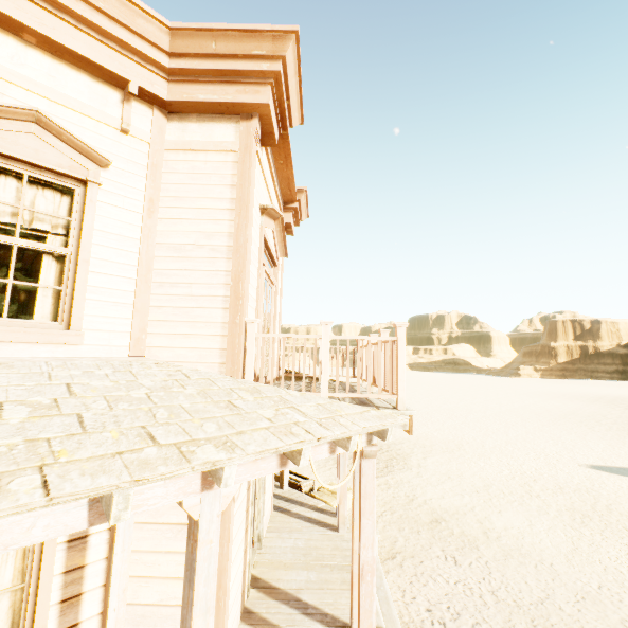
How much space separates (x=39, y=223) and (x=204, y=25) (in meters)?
2.98

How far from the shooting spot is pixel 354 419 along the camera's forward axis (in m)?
3.51

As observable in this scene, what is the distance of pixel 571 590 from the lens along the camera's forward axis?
612cm

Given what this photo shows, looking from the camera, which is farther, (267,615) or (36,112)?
(267,615)

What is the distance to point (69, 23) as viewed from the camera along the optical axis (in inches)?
142

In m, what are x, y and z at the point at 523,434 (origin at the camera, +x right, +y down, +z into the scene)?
(11.89, 6.84, 19.20)

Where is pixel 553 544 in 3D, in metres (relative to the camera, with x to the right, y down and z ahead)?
(5.39, 5.20, 7.64)

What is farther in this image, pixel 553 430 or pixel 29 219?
pixel 553 430

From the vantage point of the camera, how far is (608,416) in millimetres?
26797

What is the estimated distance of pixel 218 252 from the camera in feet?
14.0

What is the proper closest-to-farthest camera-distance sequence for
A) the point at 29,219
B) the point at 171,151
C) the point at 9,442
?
the point at 9,442, the point at 29,219, the point at 171,151

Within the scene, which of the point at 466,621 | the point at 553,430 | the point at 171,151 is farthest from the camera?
the point at 553,430

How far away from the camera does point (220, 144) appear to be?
4.42m

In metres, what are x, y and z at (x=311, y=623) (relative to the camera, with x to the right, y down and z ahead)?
(-0.03, 4.23, 4.66)

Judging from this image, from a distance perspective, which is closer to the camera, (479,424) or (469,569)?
(469,569)

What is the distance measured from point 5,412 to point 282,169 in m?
5.72

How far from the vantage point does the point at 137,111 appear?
13.9ft

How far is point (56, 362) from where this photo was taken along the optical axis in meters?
3.35

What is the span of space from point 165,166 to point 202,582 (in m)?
4.47

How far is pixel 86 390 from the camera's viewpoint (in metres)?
2.88

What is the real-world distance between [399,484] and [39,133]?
471 inches

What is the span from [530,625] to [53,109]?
9490 millimetres

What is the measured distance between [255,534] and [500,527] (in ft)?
20.5
